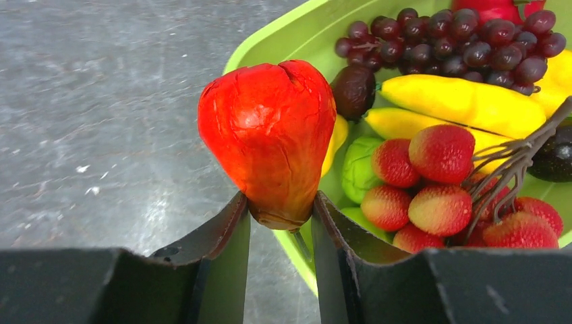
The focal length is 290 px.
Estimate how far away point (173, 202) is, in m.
0.298
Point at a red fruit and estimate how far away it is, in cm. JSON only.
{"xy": [440, 207], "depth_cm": 19.2}
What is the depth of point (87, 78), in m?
0.295
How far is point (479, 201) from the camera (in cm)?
20.6
